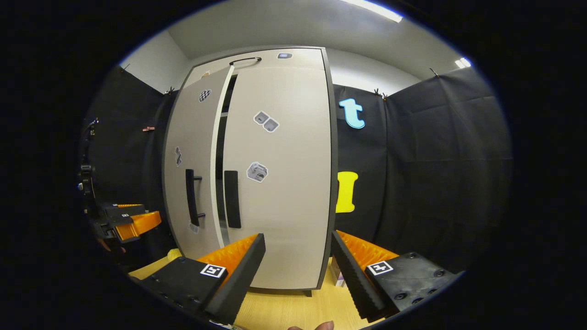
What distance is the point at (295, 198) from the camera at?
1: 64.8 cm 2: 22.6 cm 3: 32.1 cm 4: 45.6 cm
3: 32.1 cm
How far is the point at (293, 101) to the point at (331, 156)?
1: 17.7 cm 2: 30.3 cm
1: 17.7 cm
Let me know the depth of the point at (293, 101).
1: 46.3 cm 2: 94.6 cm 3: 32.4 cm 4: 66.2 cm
3: 32.4 cm
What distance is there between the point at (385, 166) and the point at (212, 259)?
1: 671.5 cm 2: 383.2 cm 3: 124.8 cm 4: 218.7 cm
3: 124.8 cm
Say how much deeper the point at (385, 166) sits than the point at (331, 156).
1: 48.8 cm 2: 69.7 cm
2: 69.7 cm
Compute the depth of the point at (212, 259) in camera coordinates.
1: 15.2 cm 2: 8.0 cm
2: 8.0 cm
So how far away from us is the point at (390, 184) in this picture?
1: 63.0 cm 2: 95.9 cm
2: 95.9 cm
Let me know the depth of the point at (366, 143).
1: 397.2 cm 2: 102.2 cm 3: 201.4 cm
2: 102.2 cm
